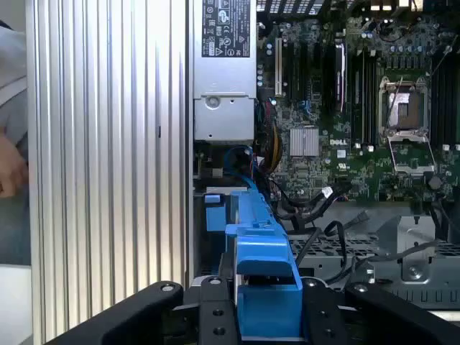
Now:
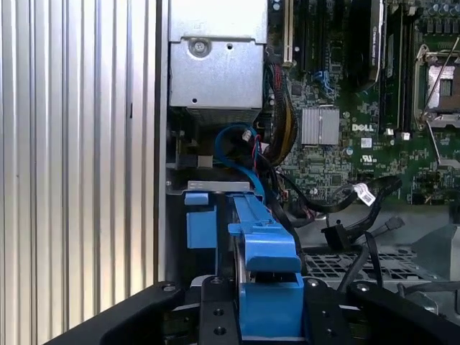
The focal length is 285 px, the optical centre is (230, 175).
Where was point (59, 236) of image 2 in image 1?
[107, 228]
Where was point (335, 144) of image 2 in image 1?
[316, 156]
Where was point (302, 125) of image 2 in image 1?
[290, 141]
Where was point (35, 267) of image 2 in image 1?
[89, 252]
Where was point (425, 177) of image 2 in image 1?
[388, 180]
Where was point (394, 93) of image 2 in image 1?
[360, 116]
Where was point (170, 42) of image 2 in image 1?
[194, 99]
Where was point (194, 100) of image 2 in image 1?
[210, 135]
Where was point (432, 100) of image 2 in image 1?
[392, 120]
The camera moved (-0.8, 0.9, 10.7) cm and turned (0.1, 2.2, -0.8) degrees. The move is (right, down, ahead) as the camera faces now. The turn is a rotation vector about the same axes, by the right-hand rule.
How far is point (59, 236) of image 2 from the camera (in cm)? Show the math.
In image 1: (107, 228)
Lens distortion: small
Corrected for the turn = (107, 228) rotated by (-0.1, -2.2, 0.8) degrees = (93, 228)
Shift in x = 93 - 59 = 34 px
Pixels from centre = 93 - 230 = -137 px
Depth = (focal length × move right - pixels from centre × move ahead) / shift = (285 × (-0.8) - (-137) × 10.7) / 34 = (-228 - (-1465.9)) / 34 = 1237.9 / 34 = 36.4 cm
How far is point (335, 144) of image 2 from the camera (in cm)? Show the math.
In image 1: (316, 156)
Lens distortion: small
Corrected for the turn = (316, 156) rotated by (-0.1, -2.2, 0.8) degrees = (304, 158)
Shift in x = 304 - 335 = -31 px
Pixels from centre = 304 - 230 = 74 px
Depth = (focal length × move right - pixels from centre × move ahead) / shift = (285 × (-0.8) - 74 × 10.7) / (-31) = (-228 - 791.8) / (-31) = -1019.8 / (-31) = 32.9 cm
